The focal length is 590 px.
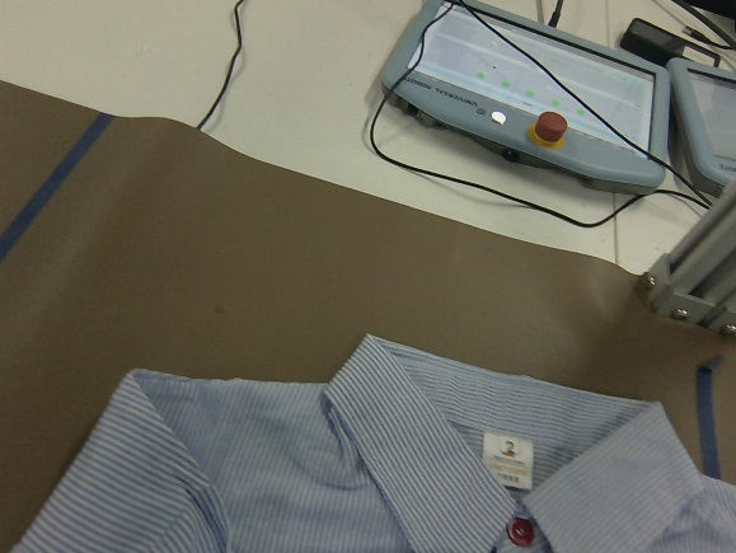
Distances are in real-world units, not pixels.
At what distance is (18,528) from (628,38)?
81.9 cm

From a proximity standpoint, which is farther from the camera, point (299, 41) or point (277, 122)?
point (299, 41)

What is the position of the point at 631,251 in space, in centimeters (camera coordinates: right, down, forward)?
(24.7, -2.4, 55.2)

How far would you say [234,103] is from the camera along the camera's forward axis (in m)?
0.579

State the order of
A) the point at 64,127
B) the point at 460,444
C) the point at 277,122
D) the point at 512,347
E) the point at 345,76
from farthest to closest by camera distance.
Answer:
the point at 345,76 > the point at 277,122 > the point at 64,127 > the point at 512,347 > the point at 460,444

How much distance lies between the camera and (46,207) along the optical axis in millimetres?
339

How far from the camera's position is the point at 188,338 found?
0.307m

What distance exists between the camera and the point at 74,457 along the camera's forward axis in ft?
0.861

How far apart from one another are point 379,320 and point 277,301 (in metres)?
0.058

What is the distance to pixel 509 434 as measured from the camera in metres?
0.303

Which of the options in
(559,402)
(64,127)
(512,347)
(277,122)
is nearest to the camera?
(559,402)

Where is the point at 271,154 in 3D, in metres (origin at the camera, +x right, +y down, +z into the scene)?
(-0.089, -0.112, 0.547)

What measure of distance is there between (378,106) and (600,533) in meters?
0.462

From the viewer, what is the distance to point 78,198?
1.138 feet

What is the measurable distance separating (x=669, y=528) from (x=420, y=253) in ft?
0.650

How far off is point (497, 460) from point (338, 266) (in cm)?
14.1

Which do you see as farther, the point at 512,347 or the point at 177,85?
the point at 177,85

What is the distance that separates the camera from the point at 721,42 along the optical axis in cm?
83.8

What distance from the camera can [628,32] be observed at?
762 mm

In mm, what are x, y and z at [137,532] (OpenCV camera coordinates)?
(-97, 107, 247)

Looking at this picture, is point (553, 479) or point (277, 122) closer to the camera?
point (553, 479)

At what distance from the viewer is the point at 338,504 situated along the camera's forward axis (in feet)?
0.874

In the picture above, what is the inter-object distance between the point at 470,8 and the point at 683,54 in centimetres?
30.1
